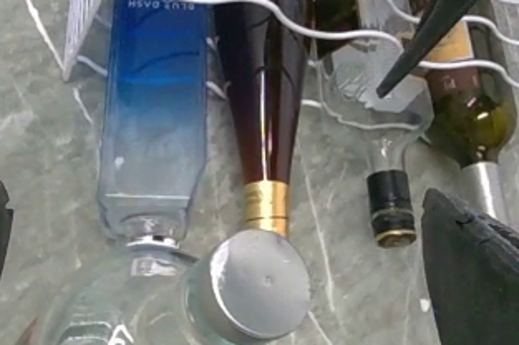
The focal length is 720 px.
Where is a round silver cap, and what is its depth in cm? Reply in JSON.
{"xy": [251, 279], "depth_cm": 20.8}
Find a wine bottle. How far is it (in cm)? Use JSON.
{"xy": [261, 47], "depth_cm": 50.1}
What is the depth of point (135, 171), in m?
0.401
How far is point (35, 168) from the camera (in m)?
0.452
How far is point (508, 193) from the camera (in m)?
0.622
